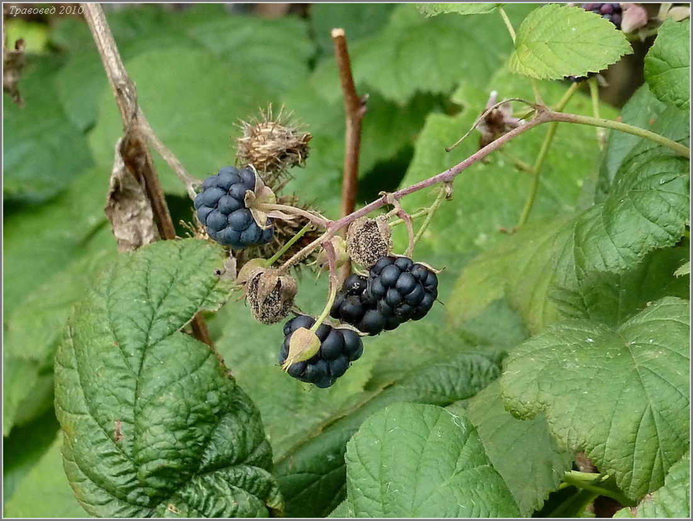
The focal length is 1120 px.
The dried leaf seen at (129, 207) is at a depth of 27.2cm.
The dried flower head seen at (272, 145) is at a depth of 25.4cm.
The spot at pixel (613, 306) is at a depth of 25.4cm.
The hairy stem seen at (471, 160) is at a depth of 23.0cm.
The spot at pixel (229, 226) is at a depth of 23.1cm.
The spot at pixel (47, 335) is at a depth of 37.4cm.
